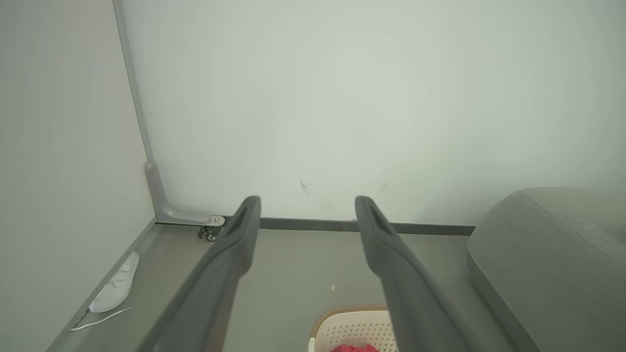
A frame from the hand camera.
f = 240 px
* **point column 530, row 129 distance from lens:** 708 millimetres
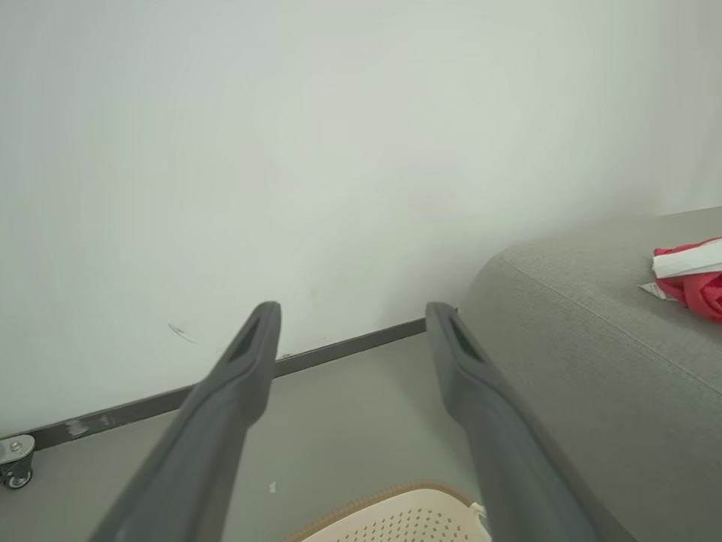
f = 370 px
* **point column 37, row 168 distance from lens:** 452 millimetres
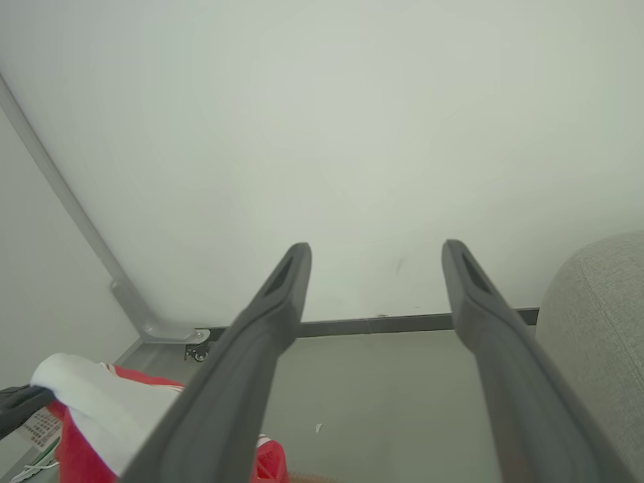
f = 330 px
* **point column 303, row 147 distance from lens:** 606 millimetres
